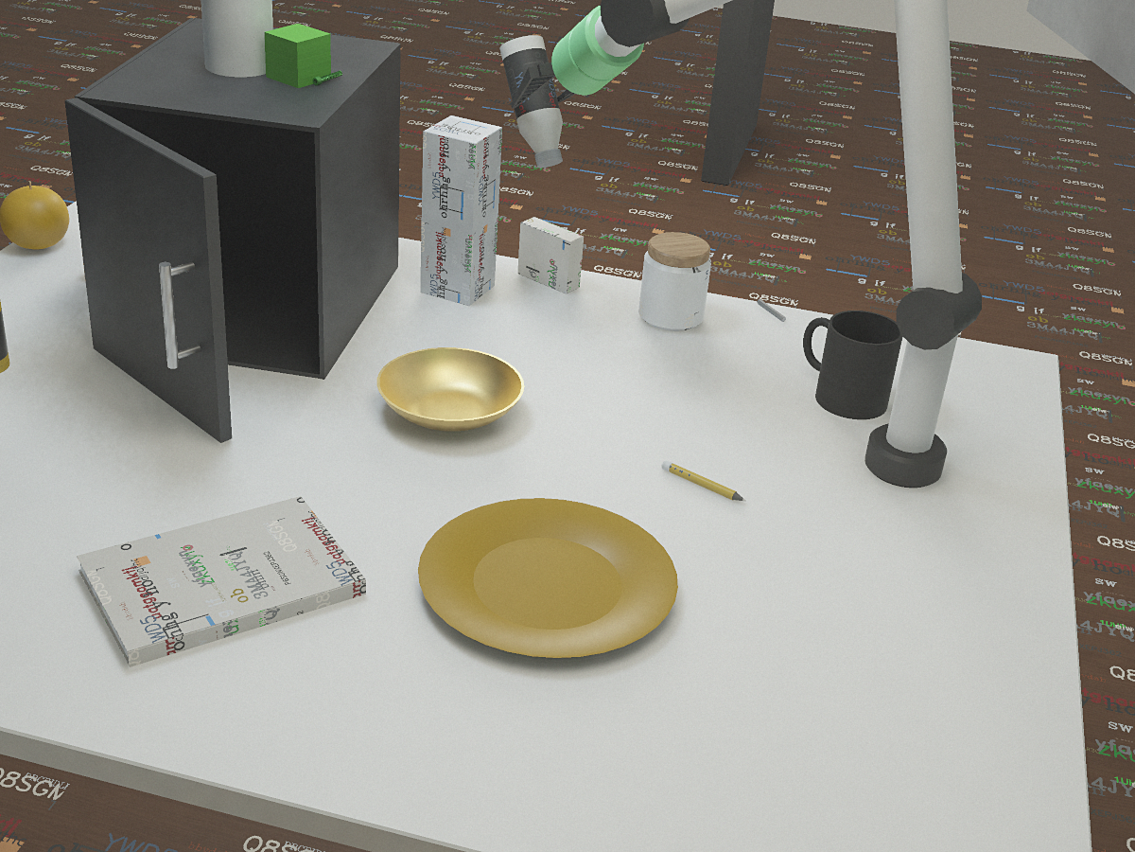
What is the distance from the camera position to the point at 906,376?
57.27 inches

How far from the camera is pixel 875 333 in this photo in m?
1.634

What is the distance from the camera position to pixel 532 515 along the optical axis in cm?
138.3

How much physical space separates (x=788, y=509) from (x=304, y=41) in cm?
71.3

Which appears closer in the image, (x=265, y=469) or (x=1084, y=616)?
(x=265, y=469)

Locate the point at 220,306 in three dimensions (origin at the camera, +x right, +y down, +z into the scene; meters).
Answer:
(-0.339, -0.117, 1.395)

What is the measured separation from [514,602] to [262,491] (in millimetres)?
297

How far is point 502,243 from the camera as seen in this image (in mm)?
3711

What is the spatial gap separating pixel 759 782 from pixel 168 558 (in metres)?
0.556

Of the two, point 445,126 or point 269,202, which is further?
point 269,202

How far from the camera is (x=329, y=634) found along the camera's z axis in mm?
1229

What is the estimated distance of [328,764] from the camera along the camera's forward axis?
1100 mm

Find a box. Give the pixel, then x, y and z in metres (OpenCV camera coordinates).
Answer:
[550,255], at (-0.021, -0.217, 1.817)

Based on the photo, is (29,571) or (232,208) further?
(232,208)

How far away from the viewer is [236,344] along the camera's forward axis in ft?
5.392

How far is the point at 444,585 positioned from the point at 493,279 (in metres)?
0.634

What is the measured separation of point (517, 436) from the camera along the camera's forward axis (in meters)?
1.525

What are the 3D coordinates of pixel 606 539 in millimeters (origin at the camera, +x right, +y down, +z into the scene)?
(37, 108, 1362)
